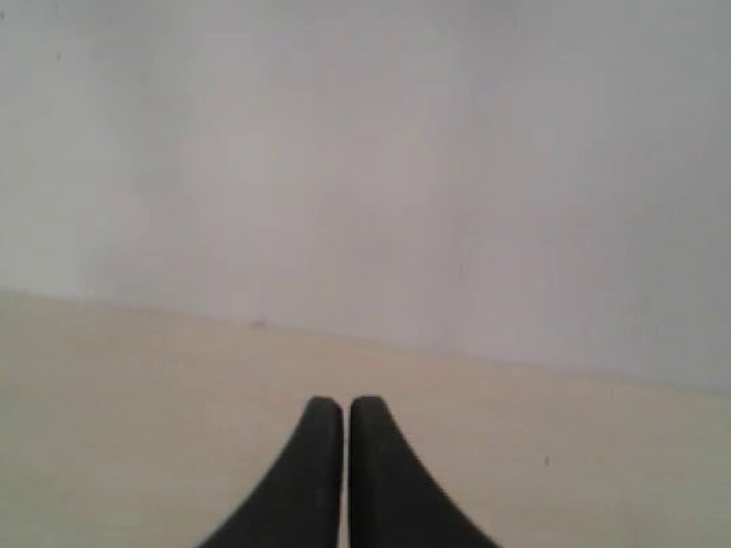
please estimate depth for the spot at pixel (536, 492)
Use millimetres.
It's about 487 mm away.
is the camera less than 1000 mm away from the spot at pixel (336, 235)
Yes
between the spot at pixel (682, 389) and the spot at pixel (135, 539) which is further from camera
It's the spot at pixel (682, 389).
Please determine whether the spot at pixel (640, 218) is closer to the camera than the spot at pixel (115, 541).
No
